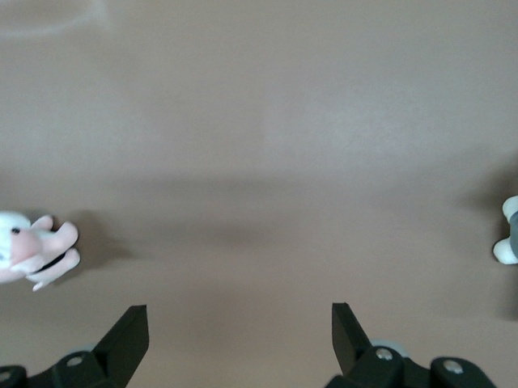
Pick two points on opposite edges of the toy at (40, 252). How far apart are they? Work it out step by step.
Real size ≈ 13.7 cm
Endpoints: (40, 218), (40, 288)
Size in the image = 288 - 218 = 70 px
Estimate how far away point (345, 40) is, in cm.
50.6
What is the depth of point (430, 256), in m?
0.53
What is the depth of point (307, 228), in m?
0.56
